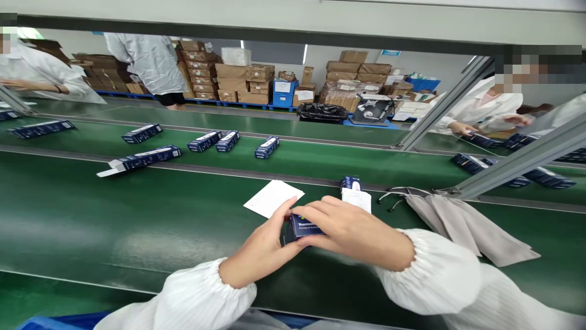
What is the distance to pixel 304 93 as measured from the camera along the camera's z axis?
3168mm

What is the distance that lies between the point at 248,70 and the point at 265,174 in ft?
10.787

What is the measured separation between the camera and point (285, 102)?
127.18 inches

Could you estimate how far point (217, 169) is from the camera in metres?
0.540

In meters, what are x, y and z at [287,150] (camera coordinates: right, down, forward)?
(-0.025, -0.086, 0.672)

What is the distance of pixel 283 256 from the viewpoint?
0.704 feet

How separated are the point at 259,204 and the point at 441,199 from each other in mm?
491

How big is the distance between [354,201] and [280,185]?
0.713ft

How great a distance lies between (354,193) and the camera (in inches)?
17.17

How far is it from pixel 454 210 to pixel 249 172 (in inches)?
23.14

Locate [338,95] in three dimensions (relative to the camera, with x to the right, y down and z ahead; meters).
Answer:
(0.924, -1.860, 3.175)

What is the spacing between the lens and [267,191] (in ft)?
1.547

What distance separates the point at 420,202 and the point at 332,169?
0.305m

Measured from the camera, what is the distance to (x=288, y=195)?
0.467 meters

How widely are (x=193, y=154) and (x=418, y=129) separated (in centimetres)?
97.7

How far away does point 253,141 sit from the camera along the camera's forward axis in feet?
2.389

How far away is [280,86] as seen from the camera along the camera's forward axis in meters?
3.011

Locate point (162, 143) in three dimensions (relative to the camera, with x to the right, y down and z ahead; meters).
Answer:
(-0.591, -0.128, 0.674)
